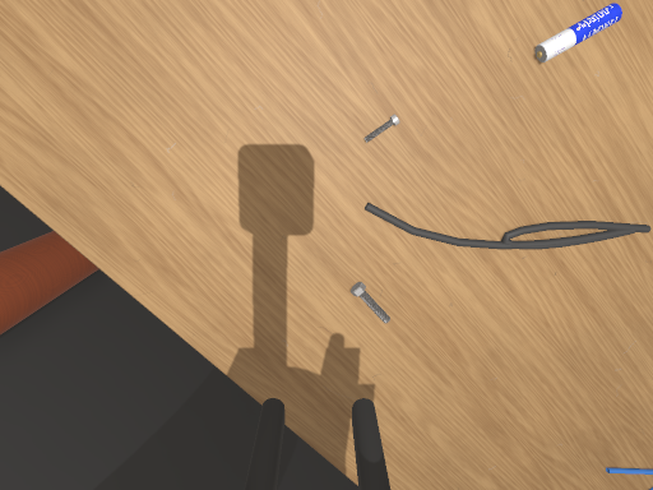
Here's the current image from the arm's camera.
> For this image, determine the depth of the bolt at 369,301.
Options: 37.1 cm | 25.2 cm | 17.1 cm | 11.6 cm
25.2 cm
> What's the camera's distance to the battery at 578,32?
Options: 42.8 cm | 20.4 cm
20.4 cm
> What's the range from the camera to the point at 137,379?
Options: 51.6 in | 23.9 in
23.9 in
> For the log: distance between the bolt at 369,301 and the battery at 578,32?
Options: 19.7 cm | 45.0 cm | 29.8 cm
19.7 cm
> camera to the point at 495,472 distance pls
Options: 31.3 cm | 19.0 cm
31.3 cm
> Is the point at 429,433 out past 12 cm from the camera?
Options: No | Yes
Yes
